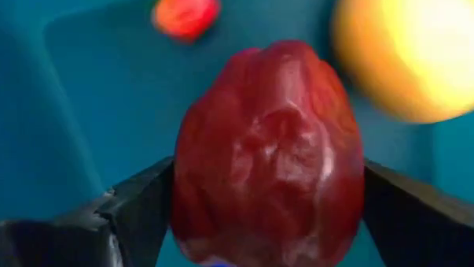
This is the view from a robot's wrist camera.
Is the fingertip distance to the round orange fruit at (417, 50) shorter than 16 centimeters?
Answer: yep
